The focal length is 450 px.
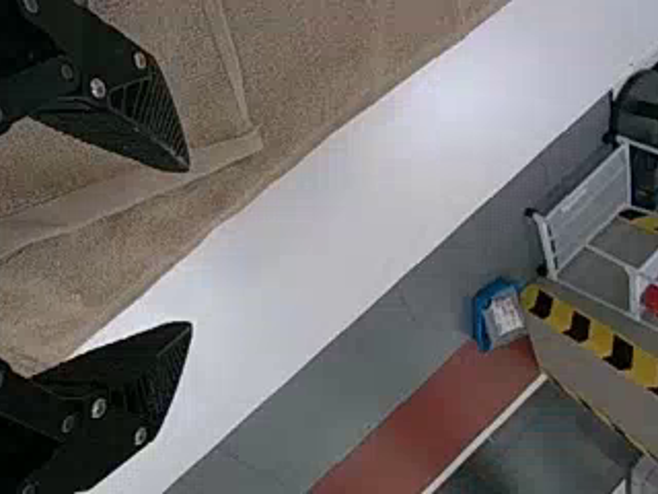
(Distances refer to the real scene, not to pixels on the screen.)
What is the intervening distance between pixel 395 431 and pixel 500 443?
3.348 feet

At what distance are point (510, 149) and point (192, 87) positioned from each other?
295 millimetres

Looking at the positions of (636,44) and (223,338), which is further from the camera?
(636,44)

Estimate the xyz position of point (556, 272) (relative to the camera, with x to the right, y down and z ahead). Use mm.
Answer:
(1046, 119, 1996)

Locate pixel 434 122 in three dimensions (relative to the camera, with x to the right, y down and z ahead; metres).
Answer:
(0.086, -0.101, 0.358)

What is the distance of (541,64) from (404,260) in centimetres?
21.4

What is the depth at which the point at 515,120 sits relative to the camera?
40.0 cm

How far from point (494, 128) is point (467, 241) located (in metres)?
1.403

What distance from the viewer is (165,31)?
0.793 ft

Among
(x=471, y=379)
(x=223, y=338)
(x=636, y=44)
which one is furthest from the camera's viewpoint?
(x=471, y=379)

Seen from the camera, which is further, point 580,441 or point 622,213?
point 580,441

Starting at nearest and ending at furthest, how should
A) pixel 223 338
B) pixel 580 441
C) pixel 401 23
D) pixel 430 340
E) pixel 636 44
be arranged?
pixel 401 23, pixel 223 338, pixel 636 44, pixel 430 340, pixel 580 441

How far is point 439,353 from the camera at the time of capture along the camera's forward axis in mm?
1968

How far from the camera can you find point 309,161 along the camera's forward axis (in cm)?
31.9

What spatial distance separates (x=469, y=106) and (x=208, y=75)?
0.218 meters

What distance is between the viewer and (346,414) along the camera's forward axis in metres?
1.835

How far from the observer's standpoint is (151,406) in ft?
0.565

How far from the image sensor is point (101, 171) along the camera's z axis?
249mm

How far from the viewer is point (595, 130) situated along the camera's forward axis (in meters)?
1.851

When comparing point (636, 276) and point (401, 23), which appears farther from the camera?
point (636, 276)

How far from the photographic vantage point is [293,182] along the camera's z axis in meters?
0.320

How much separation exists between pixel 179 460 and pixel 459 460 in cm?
253.9

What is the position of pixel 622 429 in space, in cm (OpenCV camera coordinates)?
(146.0, 90.8, 213.5)
